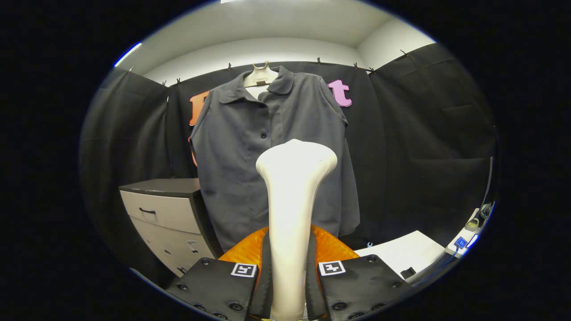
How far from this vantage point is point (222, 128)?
38.6cm

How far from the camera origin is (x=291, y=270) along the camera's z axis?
0.283 feet

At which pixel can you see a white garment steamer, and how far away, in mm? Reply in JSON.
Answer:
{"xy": [292, 196], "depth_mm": 127}

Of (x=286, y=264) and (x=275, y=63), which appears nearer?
(x=286, y=264)

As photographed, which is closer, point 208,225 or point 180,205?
point 180,205

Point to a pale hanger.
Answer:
(261,76)

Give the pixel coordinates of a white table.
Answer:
[403, 254]

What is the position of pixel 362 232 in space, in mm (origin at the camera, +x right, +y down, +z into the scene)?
(643, 659, 1036)

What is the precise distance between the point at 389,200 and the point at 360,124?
76.1 cm

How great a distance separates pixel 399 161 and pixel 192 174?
1705 millimetres

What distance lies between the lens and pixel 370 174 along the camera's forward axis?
101.1cm

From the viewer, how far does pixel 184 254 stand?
15.22 inches

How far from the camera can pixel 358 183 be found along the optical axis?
1017mm

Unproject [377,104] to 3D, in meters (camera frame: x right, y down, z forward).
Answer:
(0.745, -0.605, 0.967)

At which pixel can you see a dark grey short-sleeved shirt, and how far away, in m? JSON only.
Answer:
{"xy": [241, 149], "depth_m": 0.386}

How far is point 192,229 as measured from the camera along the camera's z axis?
1.214 ft

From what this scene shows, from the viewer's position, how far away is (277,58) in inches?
39.90

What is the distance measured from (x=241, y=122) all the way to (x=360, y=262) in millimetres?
426

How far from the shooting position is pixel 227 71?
37.54 inches

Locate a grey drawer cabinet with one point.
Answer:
(167, 214)

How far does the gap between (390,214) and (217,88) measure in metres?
1.474

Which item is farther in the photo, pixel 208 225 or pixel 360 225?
pixel 360 225
